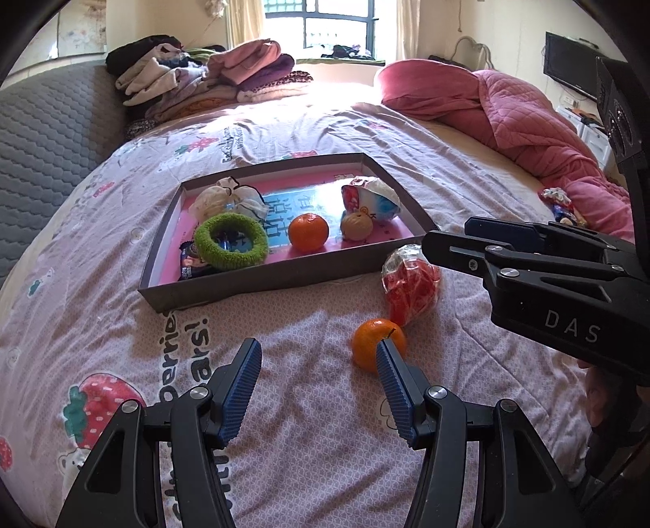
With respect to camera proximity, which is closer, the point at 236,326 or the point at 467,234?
the point at 467,234

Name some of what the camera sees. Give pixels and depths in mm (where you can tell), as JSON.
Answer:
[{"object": "green fuzzy ring", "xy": [232, 242]}, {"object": "shallow grey box", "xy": [260, 284], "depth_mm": 217}, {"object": "tan ball", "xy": [356, 223], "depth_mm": 243}, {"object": "pink quilt", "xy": [520, 118]}, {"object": "wrapped red-white-blue snack", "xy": [372, 197], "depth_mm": 249}]

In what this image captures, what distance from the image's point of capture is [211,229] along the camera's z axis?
219 mm

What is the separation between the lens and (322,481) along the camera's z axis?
121 millimetres

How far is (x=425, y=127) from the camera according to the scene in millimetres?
609

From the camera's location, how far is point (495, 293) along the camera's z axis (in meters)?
0.069

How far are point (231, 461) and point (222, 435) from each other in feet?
0.345

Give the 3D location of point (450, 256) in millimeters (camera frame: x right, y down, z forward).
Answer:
(65, -11, 114)

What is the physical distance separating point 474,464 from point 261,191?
15.61 inches

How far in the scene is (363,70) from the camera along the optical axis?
2.073 metres

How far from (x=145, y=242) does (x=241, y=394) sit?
296 millimetres

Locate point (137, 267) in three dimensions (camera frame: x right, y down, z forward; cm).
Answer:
(-22.4, -1.3, 24.6)

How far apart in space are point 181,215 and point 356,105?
65.7 cm

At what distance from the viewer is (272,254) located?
0.253 m

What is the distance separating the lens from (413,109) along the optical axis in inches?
26.22

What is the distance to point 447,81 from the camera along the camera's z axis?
566 millimetres

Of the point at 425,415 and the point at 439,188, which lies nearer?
the point at 425,415

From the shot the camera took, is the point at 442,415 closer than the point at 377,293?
Yes
